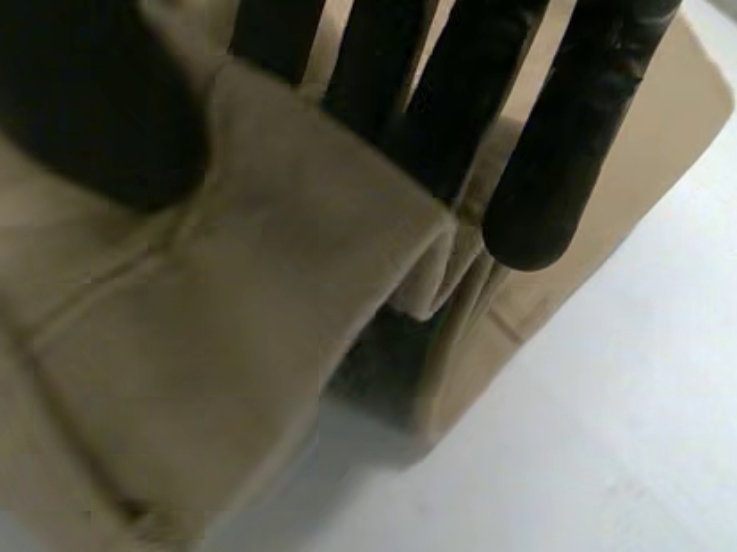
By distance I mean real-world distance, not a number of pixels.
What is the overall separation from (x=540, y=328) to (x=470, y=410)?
0.043 m

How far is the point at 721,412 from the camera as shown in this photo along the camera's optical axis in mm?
214

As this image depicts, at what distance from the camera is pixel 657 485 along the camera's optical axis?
0.183 meters

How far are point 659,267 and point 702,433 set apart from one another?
2.96 inches

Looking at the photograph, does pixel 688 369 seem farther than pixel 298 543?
Yes

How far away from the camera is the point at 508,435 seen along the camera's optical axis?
0.173m

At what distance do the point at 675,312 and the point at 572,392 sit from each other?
73 mm

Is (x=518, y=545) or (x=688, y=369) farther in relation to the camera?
(x=688, y=369)

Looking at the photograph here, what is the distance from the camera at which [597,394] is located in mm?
195

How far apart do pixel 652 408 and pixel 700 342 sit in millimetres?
47

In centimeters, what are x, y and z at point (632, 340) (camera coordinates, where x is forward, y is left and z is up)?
(21.9, -7.9, -1.9)

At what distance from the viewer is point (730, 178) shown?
36.6cm

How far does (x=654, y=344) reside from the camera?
222 millimetres

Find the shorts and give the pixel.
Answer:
(193, 308)

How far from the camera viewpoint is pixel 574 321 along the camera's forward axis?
0.701 ft

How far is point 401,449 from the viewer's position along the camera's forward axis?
0.158 meters

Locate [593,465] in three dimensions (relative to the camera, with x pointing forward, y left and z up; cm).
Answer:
(17.7, -5.5, -4.6)
